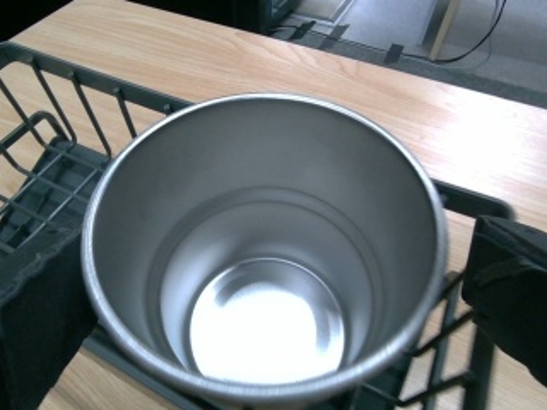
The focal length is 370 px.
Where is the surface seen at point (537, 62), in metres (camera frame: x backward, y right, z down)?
(-1.401, 0.959, -0.520)

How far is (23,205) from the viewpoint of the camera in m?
0.204

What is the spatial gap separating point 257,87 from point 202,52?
77 millimetres

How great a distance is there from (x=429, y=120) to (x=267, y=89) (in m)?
0.131

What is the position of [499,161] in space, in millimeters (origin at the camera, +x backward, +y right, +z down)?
(-264, 156, -30)

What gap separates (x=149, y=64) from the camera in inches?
13.30

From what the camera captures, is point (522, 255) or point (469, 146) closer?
point (522, 255)

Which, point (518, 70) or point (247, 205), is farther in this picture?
point (518, 70)

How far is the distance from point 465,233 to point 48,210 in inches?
9.66

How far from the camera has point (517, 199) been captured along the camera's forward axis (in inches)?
9.66

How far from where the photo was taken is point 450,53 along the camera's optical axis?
1.430 meters

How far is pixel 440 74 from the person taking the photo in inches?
53.72

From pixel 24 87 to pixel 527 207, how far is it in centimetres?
40.4

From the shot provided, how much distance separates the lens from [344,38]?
59.82 inches

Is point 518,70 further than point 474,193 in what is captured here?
Yes

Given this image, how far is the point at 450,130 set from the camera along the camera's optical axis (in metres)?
0.282

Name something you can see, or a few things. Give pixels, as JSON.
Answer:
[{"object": "stainless steel cup", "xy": [262, 245]}]

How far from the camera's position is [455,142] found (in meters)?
0.275
